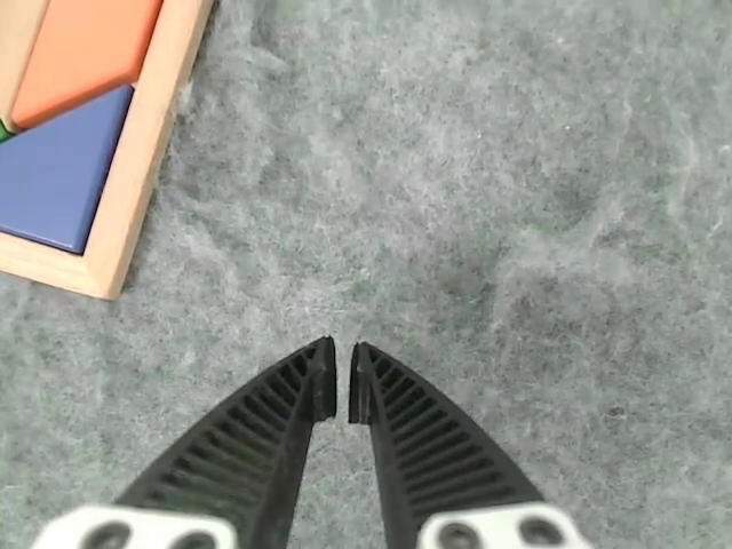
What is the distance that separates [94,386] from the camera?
155mm

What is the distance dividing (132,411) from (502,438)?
0.115 metres

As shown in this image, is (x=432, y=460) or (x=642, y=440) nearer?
(x=432, y=460)

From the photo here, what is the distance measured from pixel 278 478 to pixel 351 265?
0.082 meters

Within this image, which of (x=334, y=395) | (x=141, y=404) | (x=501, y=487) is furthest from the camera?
(x=141, y=404)

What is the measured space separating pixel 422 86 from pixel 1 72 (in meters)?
0.120

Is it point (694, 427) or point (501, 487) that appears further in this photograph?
point (694, 427)

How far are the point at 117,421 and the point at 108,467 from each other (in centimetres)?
1.4

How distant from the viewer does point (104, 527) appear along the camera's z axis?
0.069 metres

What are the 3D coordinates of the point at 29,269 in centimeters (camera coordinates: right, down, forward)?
(-9.8, -0.2, 14.6)

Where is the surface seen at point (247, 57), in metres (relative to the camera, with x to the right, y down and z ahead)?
(-0.039, -0.065, 0.156)

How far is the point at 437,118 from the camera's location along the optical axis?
0.161m

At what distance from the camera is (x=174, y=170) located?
155mm

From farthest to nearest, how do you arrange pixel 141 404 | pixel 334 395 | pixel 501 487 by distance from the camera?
pixel 141 404 → pixel 334 395 → pixel 501 487

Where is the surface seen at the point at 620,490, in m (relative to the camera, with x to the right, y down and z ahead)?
(0.079, 0.070, 0.169)

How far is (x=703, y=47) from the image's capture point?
167 mm

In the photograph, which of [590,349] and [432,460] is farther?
[590,349]

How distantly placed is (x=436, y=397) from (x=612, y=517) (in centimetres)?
10.3

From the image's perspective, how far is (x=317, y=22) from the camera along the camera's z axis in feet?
0.516

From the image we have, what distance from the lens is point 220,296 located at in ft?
0.516

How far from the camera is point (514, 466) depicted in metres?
0.088

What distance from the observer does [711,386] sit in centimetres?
17.0

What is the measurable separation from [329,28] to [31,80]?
86 mm
